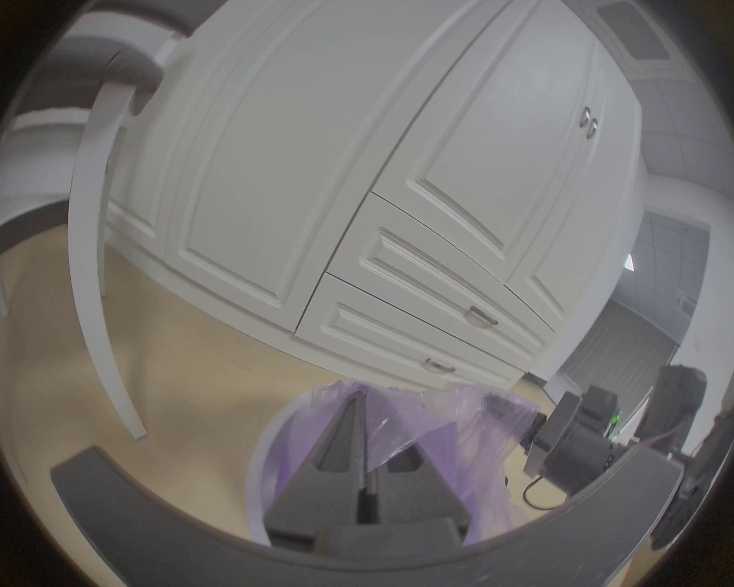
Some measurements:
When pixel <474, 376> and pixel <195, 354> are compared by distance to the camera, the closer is pixel <195, 354>.
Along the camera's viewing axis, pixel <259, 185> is 327 millimetres out.
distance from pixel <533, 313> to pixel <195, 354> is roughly 891 millimetres
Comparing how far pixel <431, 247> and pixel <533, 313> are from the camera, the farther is pixel <533, 313>.
